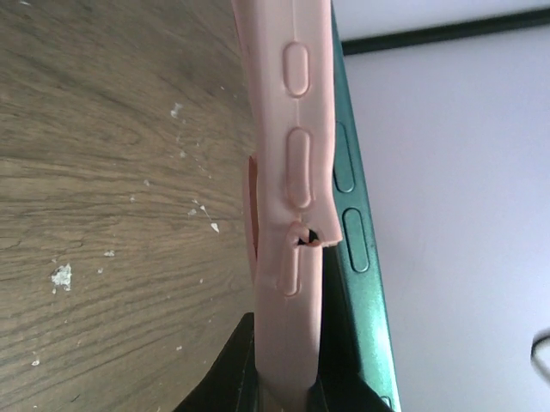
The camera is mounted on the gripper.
> distance camera point (14, 84)
Answer in m.
0.215
> Given point (210, 358) and the pink phone case @ (292, 172), return the one farther from the camera.
point (210, 358)
> Depth-wise, which is further back, point (431, 276) or point (161, 364)?
point (431, 276)
> depth check: point (471, 249) vs point (100, 302), which is farther
point (471, 249)
